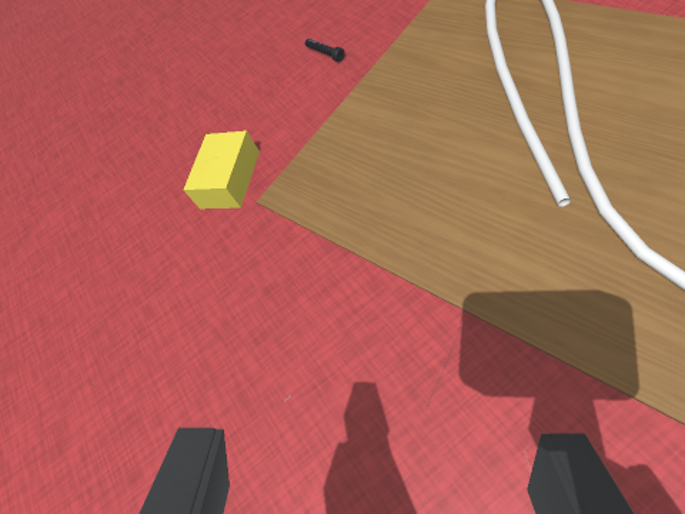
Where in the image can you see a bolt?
[327, 50]

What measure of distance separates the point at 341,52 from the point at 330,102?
1.64 inches

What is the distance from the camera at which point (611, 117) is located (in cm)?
26.9

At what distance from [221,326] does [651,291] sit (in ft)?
0.661

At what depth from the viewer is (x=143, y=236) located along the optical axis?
33.1 cm

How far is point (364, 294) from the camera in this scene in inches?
10.29

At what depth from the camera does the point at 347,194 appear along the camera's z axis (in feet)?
0.971

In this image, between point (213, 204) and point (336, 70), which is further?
point (336, 70)

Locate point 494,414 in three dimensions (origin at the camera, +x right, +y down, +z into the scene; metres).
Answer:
(0.062, 0.064, 0.214)

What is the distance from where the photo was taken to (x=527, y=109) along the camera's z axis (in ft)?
0.948

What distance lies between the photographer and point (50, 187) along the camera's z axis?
387 millimetres

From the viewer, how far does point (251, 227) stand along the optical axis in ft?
1.008

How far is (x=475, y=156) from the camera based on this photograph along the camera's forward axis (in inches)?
11.14

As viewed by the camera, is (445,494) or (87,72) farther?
(87,72)

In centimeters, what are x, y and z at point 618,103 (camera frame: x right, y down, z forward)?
(14.3, -7.9, 27.3)

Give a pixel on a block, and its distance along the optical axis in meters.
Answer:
(223,170), 0.311 meters

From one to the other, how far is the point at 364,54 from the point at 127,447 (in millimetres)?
277

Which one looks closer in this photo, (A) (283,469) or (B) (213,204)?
(A) (283,469)

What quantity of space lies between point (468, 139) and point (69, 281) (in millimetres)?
255
